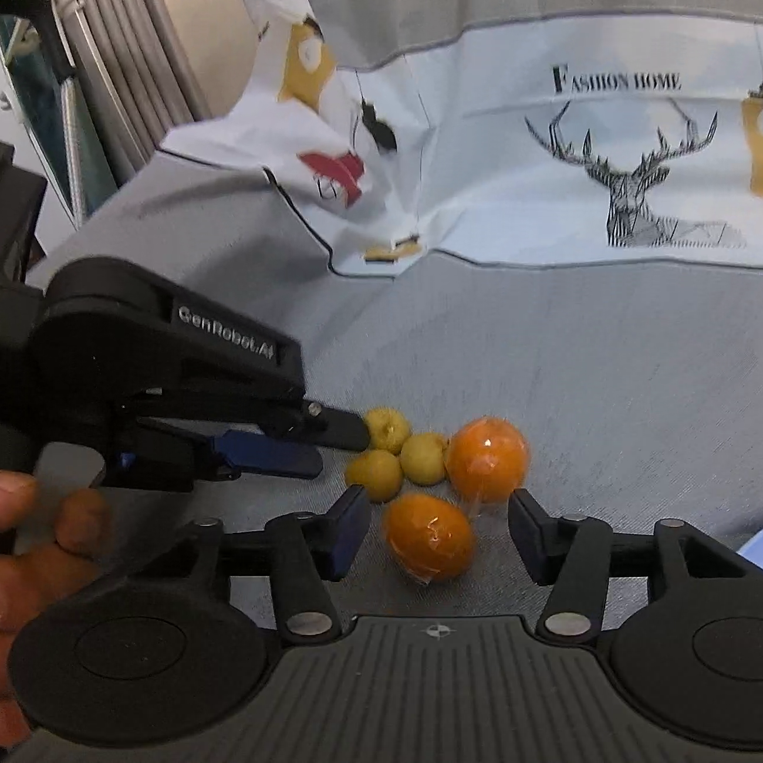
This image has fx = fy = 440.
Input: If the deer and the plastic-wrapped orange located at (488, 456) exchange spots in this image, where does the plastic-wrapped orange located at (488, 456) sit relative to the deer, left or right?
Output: Right.
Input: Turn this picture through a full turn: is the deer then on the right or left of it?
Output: Right.
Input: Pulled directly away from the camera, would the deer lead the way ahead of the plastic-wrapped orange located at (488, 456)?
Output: Yes.
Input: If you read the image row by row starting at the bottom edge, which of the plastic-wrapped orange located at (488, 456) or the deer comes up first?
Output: The plastic-wrapped orange.
